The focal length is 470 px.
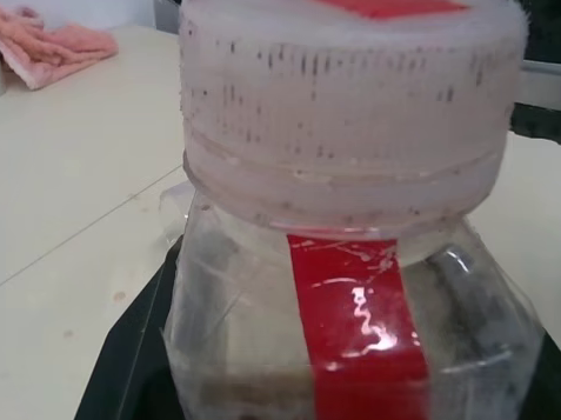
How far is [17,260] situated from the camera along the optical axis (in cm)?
31.6

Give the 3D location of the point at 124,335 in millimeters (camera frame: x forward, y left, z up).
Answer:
(66, 22, -18)

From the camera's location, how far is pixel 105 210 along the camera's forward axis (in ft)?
1.188

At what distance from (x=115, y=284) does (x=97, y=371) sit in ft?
0.842

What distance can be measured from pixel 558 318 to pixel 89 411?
313mm

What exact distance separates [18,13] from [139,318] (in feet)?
2.141

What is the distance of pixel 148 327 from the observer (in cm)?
6.6

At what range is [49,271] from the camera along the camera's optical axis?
0.310 meters

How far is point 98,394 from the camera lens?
60mm

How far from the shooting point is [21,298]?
29.0 centimetres

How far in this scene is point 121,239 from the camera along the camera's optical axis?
33.8 centimetres

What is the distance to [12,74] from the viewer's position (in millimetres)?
546

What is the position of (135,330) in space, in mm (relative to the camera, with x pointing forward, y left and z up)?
(66, 21, -17)

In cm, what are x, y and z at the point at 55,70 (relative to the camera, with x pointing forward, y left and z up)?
(55.5, 27.6, 17.2)

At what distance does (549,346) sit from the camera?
0.069 meters
